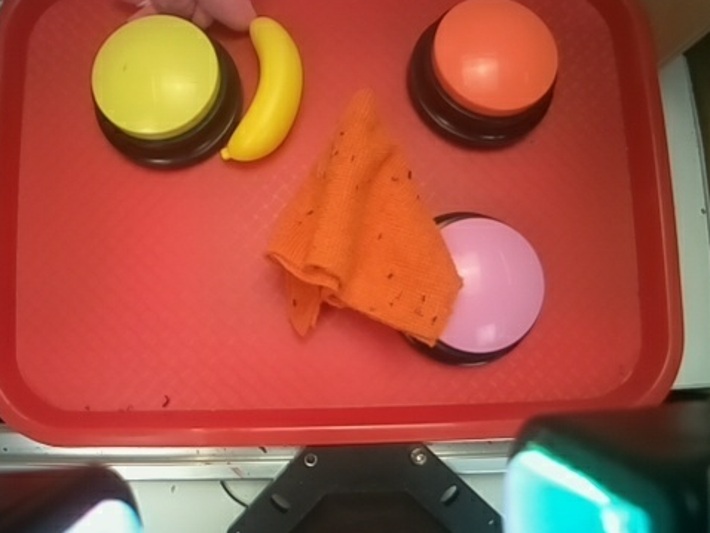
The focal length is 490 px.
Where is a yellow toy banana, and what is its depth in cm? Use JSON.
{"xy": [266, 89], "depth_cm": 27.7}
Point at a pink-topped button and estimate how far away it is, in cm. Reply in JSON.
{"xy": [495, 284], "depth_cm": 25.8}
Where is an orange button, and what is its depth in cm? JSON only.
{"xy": [495, 58], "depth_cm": 25.4}
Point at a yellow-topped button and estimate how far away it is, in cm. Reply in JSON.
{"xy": [161, 83], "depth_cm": 26.7}
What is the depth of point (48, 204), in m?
0.291
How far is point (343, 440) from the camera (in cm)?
26.8
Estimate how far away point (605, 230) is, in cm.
28.9
